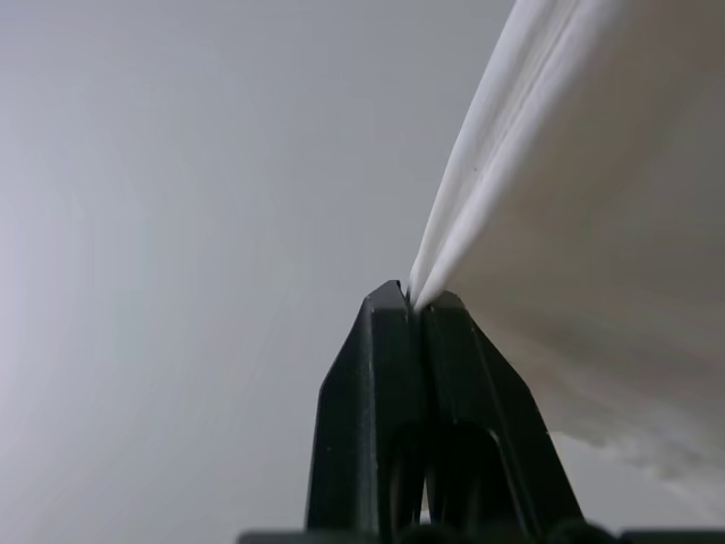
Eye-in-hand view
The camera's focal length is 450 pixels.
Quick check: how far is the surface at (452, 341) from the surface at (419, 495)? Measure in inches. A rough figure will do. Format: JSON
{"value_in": 1}
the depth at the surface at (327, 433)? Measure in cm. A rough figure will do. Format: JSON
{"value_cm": 6}
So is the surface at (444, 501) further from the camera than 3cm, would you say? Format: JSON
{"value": true}
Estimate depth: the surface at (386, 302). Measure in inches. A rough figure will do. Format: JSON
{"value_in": 3}
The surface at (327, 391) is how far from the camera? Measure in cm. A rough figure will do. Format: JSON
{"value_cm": 7}
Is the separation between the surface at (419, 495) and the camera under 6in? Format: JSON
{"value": true}
